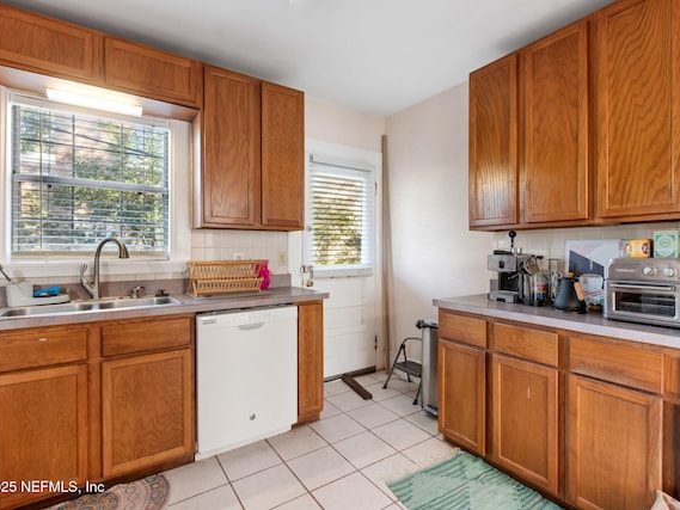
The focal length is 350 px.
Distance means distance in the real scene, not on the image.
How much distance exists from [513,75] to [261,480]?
2825 millimetres

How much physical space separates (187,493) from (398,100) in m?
3.32

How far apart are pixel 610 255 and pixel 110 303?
3.05 m

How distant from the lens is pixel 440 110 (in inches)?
121

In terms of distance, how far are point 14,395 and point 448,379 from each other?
7.50 feet

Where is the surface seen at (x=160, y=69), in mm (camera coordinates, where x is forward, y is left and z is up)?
(2264, 1121, 1163)

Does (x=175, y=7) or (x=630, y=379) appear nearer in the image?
(x=630, y=379)

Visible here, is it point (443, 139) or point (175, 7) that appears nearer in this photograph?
point (175, 7)

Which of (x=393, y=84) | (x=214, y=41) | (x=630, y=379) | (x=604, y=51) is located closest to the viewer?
(x=630, y=379)

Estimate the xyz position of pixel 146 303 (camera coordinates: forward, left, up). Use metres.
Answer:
(2.33, 1.24, -0.32)

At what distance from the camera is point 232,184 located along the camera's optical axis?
8.27 feet

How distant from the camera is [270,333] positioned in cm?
232

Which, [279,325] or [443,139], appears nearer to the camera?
[279,325]

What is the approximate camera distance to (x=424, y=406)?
2.69m

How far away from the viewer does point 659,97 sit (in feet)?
5.19

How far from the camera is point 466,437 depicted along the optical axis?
214 centimetres

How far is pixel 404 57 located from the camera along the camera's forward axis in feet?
8.37

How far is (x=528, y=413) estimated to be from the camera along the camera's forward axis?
181cm

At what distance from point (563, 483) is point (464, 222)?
1829mm

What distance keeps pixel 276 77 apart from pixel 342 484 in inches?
114

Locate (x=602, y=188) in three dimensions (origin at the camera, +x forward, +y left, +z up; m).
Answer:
(1.78, -1.37, 0.35)

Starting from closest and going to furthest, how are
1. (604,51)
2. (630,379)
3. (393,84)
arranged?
(630,379) → (604,51) → (393,84)

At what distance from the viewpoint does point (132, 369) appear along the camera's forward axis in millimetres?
1946
